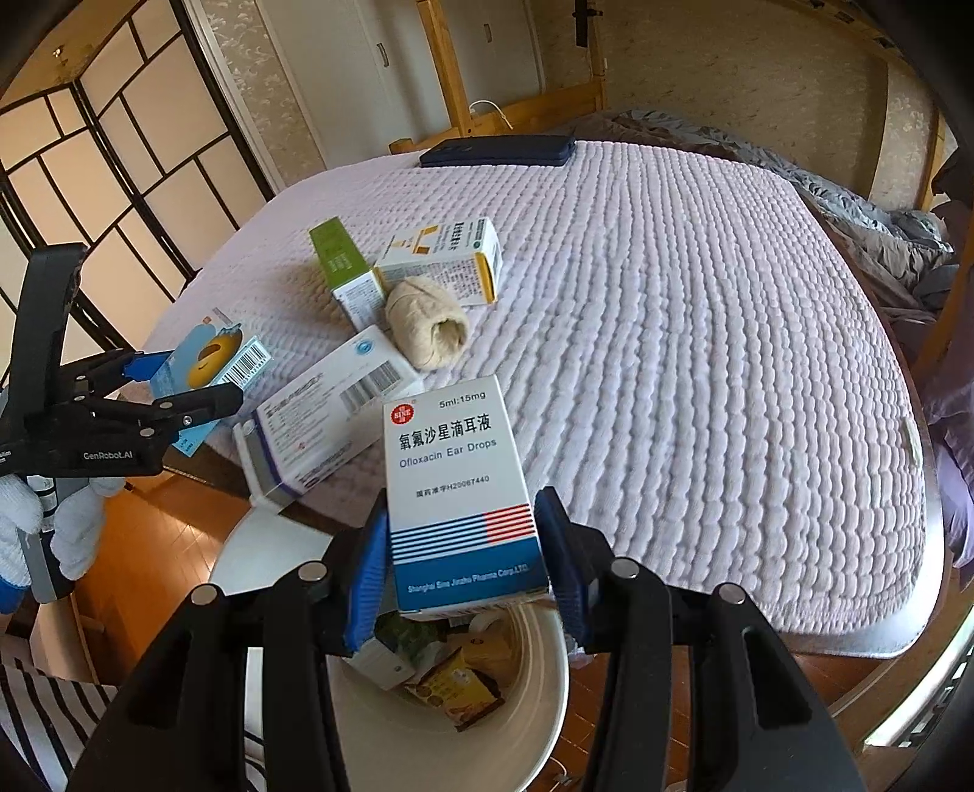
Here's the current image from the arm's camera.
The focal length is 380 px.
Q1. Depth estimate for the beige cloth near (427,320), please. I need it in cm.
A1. 16.9 cm

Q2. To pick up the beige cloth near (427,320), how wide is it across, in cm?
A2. 3.6 cm

